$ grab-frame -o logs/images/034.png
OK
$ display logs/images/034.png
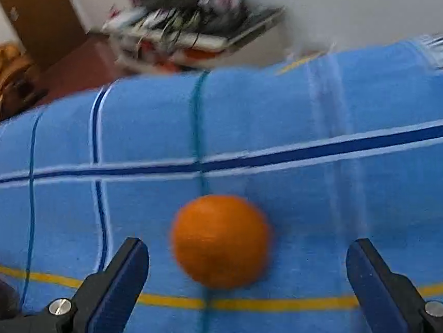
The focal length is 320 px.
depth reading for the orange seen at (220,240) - 13.5 cm
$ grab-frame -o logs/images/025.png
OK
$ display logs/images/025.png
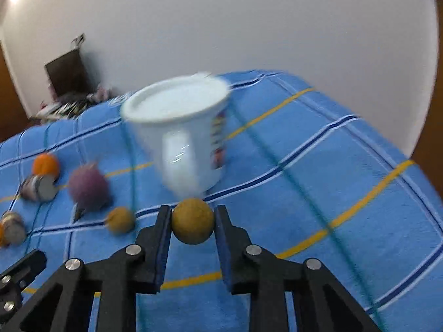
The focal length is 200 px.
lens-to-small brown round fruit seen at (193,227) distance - 10.9 cm
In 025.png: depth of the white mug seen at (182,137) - 14.8 cm
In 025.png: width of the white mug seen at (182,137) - 7.7 cm
